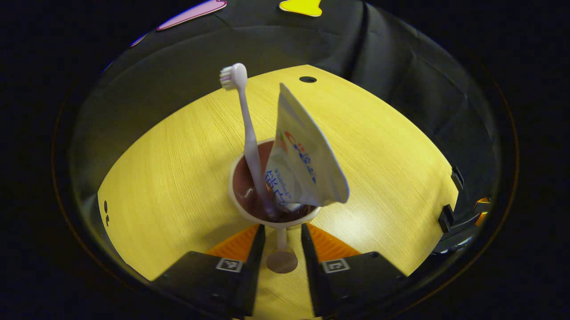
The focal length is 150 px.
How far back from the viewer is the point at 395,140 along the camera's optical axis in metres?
0.252

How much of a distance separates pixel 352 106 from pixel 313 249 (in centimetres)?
35.4

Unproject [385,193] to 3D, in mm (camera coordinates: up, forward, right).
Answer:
(-58, 198, 178)

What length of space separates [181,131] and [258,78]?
29.0 cm

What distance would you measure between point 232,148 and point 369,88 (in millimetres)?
730

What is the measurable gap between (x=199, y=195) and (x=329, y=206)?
8.12 inches

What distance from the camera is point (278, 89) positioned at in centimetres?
33.4

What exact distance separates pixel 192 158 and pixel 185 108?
216mm

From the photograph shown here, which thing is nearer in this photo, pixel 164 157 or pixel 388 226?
pixel 388 226

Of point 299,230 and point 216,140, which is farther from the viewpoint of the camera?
point 216,140

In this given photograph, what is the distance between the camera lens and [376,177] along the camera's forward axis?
213 mm

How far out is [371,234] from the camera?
0.166 meters

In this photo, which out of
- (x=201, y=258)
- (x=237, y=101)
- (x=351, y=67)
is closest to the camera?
(x=201, y=258)

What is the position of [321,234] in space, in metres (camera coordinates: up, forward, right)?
(-0.074, 0.115, 0.035)

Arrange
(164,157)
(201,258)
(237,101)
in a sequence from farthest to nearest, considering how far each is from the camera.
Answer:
(237,101) > (164,157) > (201,258)

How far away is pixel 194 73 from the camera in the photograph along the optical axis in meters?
0.231

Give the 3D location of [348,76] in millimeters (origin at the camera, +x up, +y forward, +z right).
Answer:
(510, 543, 331)

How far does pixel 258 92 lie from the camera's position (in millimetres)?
328

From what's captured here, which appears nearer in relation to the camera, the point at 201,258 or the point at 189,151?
the point at 201,258

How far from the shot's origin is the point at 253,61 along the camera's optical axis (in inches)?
12.07

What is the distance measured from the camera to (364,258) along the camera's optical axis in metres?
0.061

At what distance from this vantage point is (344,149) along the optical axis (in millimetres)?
241

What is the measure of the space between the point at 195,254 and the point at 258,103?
1.098 ft
